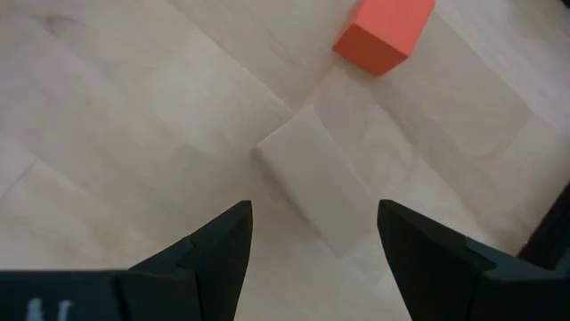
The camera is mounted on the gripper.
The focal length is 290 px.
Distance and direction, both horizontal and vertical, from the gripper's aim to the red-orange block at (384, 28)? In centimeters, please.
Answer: It needs 3.2 centimeters to the right and 6.6 centimeters up.
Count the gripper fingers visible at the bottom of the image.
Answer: Two
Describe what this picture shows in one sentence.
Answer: A wrist camera looks down at a pale rectangular block between two dark gripper fingers, with a red-orange block near the top, on a light wood-look surface.
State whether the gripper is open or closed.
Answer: The gripper is open.
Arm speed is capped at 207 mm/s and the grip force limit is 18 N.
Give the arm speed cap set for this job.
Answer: 207 mm/s
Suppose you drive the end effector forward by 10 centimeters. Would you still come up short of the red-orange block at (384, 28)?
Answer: no
